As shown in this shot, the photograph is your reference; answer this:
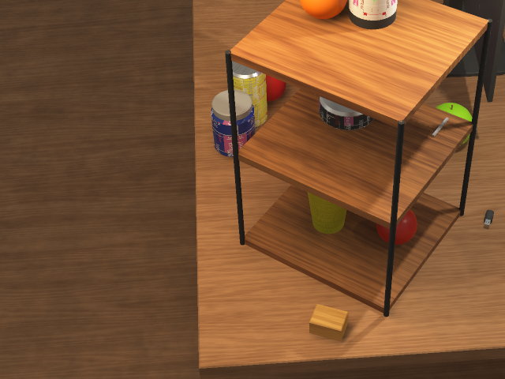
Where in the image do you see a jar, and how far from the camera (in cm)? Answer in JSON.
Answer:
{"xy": [223, 121], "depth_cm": 173.4}

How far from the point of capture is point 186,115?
282.9cm

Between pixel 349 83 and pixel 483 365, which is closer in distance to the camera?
pixel 349 83

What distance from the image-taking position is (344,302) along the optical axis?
156.1 cm

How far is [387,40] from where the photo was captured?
4.534 ft

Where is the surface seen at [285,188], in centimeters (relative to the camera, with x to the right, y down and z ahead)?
(5.5, -0.2, 173.4)

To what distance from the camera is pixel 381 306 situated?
5.041 ft

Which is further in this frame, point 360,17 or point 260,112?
point 260,112

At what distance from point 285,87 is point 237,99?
154mm

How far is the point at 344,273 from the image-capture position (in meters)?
1.584

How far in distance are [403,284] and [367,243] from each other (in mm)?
97

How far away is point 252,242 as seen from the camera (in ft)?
5.371

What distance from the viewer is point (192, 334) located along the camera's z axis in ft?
7.584

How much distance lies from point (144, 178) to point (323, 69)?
1.374 m

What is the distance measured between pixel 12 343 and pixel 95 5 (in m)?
1.273

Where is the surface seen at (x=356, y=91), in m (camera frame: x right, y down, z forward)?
(0.131, -0.123, 1.311)

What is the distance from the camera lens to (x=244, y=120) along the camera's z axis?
68.32 inches

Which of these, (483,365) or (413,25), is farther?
(483,365)
